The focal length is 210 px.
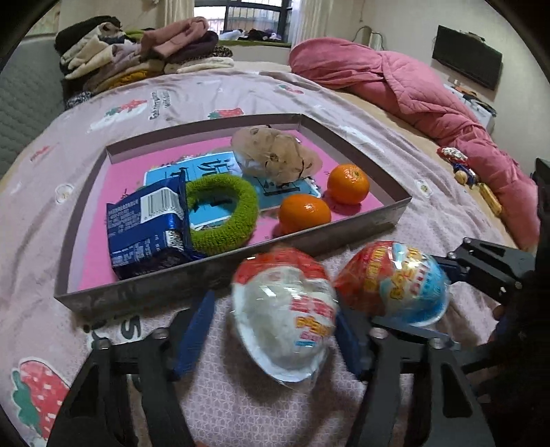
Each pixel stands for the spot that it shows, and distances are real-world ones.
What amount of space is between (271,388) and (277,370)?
0.122ft

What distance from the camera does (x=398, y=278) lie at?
9.7 cm

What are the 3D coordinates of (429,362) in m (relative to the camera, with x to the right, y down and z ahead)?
(0.060, 0.048, 0.052)

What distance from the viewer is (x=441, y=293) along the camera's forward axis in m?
0.09

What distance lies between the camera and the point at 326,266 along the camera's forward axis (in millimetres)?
151

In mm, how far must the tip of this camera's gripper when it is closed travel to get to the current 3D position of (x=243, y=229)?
45

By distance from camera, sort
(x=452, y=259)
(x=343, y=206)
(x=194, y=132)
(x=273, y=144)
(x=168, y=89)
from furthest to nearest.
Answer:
(x=168, y=89) → (x=194, y=132) → (x=343, y=206) → (x=273, y=144) → (x=452, y=259)

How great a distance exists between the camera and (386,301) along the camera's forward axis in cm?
9.9

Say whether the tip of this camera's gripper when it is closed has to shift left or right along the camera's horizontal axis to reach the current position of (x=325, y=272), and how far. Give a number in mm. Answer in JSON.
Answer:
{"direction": "right", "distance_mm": 27}

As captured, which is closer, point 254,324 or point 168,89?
point 254,324

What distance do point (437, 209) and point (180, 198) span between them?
0.995 ft

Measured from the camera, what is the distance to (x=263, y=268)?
0.314 ft

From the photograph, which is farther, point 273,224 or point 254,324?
point 273,224

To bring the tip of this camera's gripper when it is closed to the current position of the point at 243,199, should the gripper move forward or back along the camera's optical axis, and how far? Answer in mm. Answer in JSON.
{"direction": "forward", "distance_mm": 22}

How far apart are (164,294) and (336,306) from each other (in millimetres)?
99

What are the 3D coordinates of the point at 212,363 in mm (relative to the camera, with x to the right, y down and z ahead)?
(-34, 72, 101)

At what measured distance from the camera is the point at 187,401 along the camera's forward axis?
8.4 cm

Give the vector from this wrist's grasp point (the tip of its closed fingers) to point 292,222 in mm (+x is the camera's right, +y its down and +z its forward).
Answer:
(14, -44, 12)

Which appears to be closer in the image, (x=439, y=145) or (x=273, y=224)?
(x=273, y=224)

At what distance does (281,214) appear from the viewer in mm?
148

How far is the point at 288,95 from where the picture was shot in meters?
0.46

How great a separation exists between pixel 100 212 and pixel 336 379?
0.812 ft

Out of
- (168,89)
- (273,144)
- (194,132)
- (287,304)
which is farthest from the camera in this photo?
(168,89)

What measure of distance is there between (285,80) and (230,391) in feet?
2.57

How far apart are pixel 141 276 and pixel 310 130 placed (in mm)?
298

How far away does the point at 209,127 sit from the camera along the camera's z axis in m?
0.26

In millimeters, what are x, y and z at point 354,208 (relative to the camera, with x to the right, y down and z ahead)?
(79, -26, 192)
